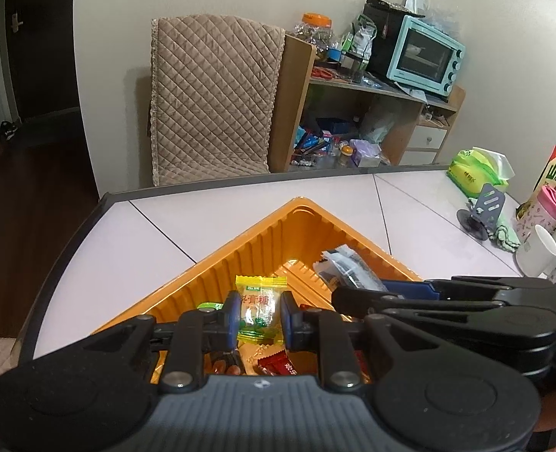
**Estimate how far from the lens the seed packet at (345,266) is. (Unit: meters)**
About 0.195 meters.

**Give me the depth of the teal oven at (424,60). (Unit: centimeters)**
98.7 centimeters or so.

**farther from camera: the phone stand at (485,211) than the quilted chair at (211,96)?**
No.

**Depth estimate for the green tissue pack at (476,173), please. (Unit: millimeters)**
Around 542 millimeters.

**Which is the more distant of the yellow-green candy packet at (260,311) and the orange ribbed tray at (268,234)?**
The orange ribbed tray is more distant.

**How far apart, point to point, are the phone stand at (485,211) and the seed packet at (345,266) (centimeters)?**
Just about 43.6 centimeters.

